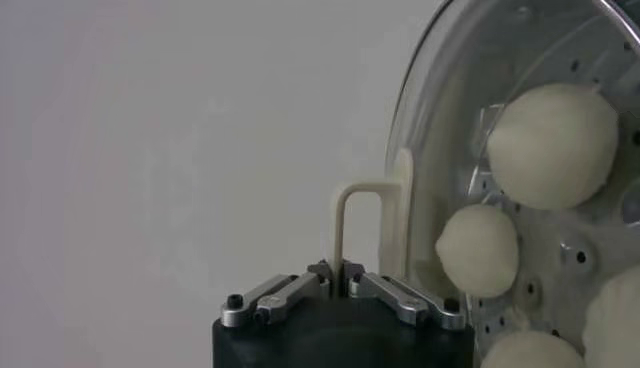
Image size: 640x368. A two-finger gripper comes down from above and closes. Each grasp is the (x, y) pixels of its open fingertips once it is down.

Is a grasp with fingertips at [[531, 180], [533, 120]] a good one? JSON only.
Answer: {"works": false, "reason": "too_narrow"}

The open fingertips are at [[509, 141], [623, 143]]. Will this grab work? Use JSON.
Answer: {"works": true}

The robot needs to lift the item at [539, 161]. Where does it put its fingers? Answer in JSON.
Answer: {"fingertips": [[529, 218], [535, 83]]}

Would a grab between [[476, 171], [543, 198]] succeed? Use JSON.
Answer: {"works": false, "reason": "misses"}

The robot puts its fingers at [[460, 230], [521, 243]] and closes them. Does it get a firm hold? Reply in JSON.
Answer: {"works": true}

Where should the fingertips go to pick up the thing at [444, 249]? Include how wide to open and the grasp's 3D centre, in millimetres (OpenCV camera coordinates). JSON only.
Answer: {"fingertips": [[479, 302], [495, 202]], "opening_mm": 81, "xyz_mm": [130, 53, 255]}

